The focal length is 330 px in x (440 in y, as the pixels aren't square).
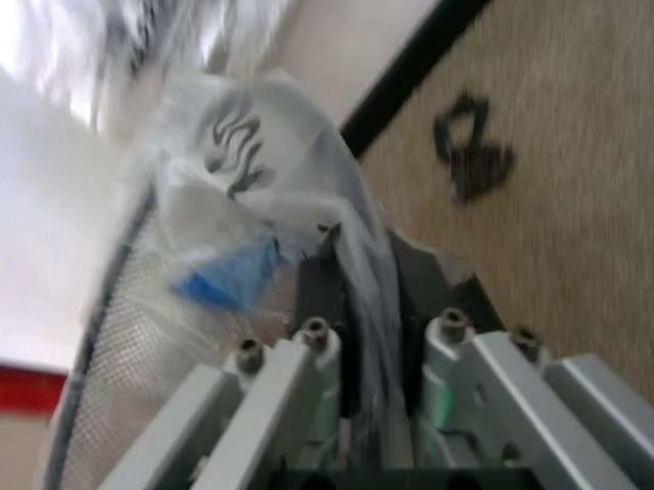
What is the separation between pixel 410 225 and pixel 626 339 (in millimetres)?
221

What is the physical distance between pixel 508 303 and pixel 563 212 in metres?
0.073

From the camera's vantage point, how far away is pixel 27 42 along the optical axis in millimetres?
299

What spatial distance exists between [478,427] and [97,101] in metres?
0.399

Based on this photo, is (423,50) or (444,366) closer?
(444,366)

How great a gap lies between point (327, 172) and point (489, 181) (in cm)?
26.8

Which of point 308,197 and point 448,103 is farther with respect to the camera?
point 448,103

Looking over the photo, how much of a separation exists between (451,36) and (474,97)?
2.96 inches

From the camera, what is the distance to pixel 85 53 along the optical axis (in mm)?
307

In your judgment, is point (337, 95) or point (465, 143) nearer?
point (465, 143)

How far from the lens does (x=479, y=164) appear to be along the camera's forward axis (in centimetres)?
35.3

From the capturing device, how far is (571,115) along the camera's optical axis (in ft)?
0.960

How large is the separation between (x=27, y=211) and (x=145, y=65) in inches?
12.64

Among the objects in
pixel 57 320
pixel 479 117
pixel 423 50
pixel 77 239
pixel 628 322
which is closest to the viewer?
pixel 628 322

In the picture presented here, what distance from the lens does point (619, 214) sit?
252 mm

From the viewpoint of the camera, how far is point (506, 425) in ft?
0.218

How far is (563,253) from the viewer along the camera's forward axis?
27.3cm

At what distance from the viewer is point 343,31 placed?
387 millimetres

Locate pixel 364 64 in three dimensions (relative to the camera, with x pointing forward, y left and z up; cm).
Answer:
(41.8, -5.1, 17.1)

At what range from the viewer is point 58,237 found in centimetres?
52.1

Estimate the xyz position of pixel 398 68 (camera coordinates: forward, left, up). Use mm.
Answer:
(429, -96, 172)

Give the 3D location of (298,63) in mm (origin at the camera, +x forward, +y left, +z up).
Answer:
(399, 30, 164)

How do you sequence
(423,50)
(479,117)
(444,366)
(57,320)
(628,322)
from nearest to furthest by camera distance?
(444,366) < (628,322) < (479,117) < (423,50) < (57,320)
